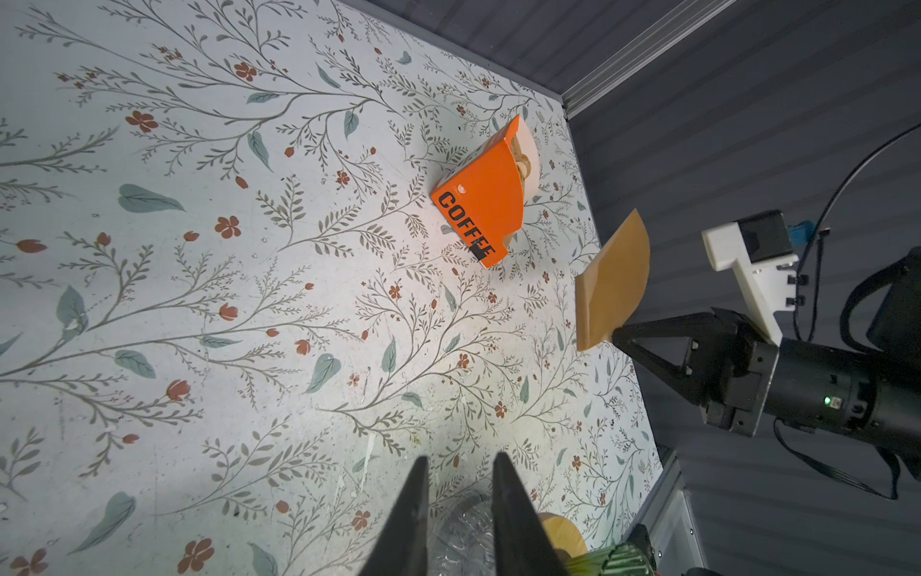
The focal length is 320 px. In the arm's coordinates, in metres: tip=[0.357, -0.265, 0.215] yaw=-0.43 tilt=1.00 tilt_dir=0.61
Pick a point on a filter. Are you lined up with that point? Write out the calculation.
Filter: pixel (615, 284)
Going straight down, the gripper lands at: (287, 438)
Offset right in the picture: about 0.225 m
Offset up in the picture: about 0.121 m
Picture right, in the arm's axes = (cos(yaw), sin(yaw)) = (cos(-0.43), sin(-0.43)) = (0.909, -0.417)
Picture up, in the arm's axes = (-sin(yaw), cos(yaw)) = (0.417, 0.909)
Move = offset right * picture right + offset up * picture up = 0.225 * (0.909, -0.417) + 0.121 * (0.417, 0.909) = (0.255, 0.016) m
Target = tip + move = (0.357, -0.265) + (0.255, 0.016) = (0.612, -0.249) m
Length of the move = sqrt(0.255^2 + 0.016^2) = 0.256 m
Lined up (within 0.02 m)? 0.256 >= 0.02, so no
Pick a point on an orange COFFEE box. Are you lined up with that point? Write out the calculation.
Orange COFFEE box: pixel (481, 209)
Going straight down, the gripper lands at: (287, 438)
Offset right in the picture: about 0.146 m
Offset up in the picture: about 0.213 m
Picture right, in the arm's axes = (cos(yaw), sin(yaw)) = (cos(-0.43), sin(-0.43)) = (0.909, -0.417)
Picture up, in the arm's axes = (-sin(yaw), cos(yaw)) = (0.417, 0.909)
Move = offset right * picture right + offset up * picture up = 0.146 * (0.909, -0.417) + 0.213 * (0.417, 0.909) = (0.222, 0.133) m
Target = tip + move = (0.357, -0.265) + (0.222, 0.133) = (0.579, -0.132) m
Length of the move = sqrt(0.222^2 + 0.133^2) = 0.259 m
Lined up (within 0.02 m)? 0.259 >= 0.02, so no
